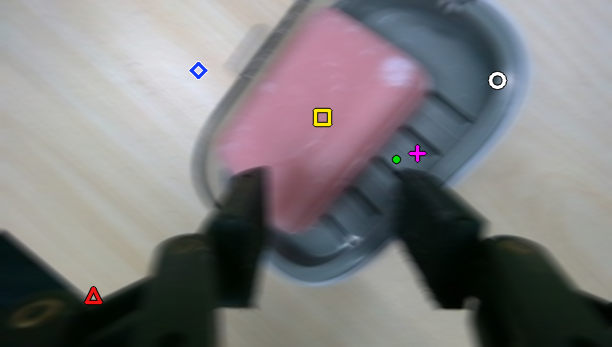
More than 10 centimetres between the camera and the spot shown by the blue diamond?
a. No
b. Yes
b
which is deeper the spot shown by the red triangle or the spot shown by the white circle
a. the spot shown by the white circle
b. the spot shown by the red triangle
b
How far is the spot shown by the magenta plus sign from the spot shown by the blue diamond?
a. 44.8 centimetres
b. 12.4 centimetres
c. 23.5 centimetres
b
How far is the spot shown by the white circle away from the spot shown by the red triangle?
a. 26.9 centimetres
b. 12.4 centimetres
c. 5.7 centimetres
a
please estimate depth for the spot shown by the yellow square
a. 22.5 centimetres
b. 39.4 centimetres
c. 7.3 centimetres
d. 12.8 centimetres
d
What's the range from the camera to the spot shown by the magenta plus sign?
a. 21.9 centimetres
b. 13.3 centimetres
b
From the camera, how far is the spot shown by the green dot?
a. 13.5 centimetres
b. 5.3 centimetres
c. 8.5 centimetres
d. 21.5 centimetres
a
